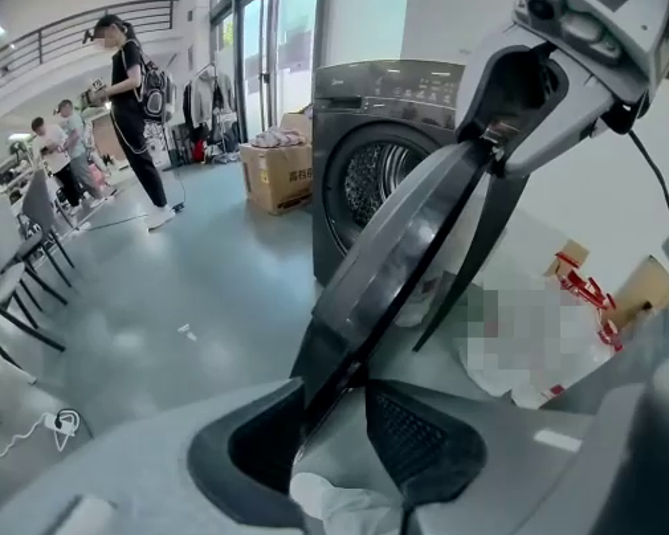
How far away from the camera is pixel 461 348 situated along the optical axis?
67.5cm

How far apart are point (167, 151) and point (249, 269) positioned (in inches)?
157.76

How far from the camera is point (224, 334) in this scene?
28.49 inches

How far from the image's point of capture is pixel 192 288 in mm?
889

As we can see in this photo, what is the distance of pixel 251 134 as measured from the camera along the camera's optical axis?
262.2 centimetres

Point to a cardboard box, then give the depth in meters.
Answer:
[277,174], 1.290 meters

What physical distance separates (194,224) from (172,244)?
264mm

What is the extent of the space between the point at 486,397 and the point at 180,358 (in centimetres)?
119.0

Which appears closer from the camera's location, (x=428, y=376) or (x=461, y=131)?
(x=461, y=131)

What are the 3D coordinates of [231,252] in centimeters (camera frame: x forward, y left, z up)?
(111.7, 61.3, 9.7)

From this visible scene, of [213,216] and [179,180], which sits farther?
[179,180]

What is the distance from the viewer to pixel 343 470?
421 mm

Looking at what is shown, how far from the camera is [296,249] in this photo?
1.168m

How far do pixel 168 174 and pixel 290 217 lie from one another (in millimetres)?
2877

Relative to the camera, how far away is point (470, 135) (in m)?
0.127

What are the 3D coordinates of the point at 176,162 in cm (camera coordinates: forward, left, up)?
(302.6, 296.8, 205.5)

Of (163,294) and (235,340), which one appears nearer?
(235,340)

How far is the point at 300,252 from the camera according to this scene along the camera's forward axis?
45.35 inches

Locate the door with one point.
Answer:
[403,253]
